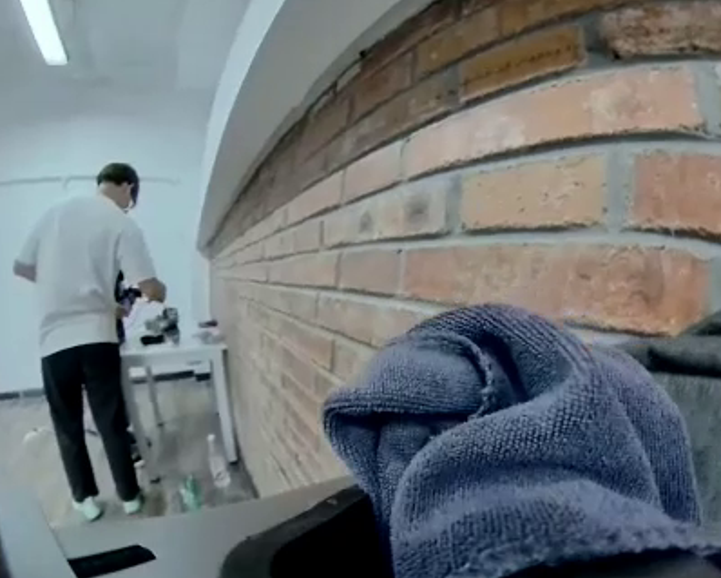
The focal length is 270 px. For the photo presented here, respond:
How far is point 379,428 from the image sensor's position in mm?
85

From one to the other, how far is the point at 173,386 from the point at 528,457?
11.244 feet

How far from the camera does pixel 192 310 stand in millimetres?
2823

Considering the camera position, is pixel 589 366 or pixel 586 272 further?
pixel 586 272

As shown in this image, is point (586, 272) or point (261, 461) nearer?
point (586, 272)

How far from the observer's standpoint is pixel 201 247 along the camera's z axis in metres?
2.726

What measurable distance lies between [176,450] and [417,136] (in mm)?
2243

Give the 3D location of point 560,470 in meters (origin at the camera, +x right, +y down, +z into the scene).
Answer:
(0.048, 0.043, 0.047)

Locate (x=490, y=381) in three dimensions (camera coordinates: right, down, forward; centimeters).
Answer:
(3.8, 2.7, 7.2)

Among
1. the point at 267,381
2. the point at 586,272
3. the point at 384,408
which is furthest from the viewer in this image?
the point at 267,381

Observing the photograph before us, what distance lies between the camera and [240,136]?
21.95 inches

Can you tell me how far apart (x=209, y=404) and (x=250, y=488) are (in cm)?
124.1

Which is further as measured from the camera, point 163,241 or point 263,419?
point 163,241

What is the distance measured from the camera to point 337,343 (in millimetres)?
370

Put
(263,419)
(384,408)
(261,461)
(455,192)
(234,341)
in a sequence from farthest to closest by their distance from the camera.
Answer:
(234,341)
(261,461)
(263,419)
(455,192)
(384,408)

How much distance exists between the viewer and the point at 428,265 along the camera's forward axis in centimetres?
23.7

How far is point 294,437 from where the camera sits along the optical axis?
0.540 meters

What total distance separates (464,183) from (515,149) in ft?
0.156

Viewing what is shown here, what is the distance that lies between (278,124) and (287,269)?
284mm

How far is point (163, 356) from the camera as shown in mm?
1315

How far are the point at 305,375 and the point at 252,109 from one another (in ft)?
1.575

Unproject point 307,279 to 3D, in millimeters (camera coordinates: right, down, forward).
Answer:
(-89, -16, 466)

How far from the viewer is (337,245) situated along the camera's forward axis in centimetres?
37.8
